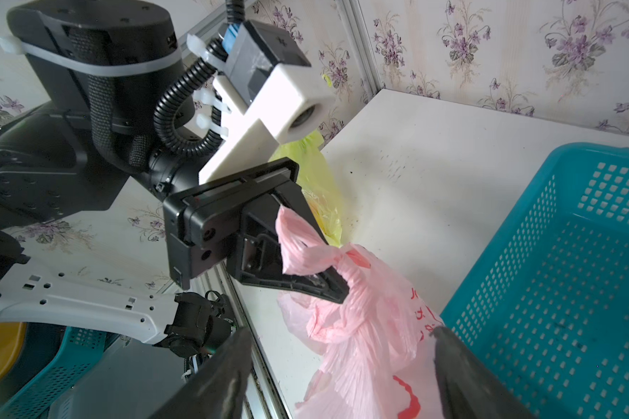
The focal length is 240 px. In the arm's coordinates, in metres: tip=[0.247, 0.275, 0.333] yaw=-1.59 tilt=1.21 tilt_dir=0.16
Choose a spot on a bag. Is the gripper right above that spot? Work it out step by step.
Bag: pixel (365, 325)
Going straight down, the gripper lands at: (439, 400)
Error right in the picture ≈ -0.008 m
Error up in the picture ≈ 0.020 m
Picture right, in the arm's axes = (cos(yaw), sin(yaw)) = (cos(-1.59), sin(-1.59)) = (-0.019, -1.000)
Picture up, in the arm's axes = (-sin(yaw), cos(yaw)) = (1.000, -0.019)
Move = error right × picture right + error up × picture up = -0.008 × (-0.019, -1.000) + 0.020 × (1.000, -0.019) = (0.020, 0.008) m
New position = tip + move = (0.247, 0.275) + (0.020, 0.008) = (0.267, 0.283) m
Length of the move = √(0.020² + 0.008²) = 0.022 m
Lined up (within 0.02 m)? 0.022 ≥ 0.02, so no
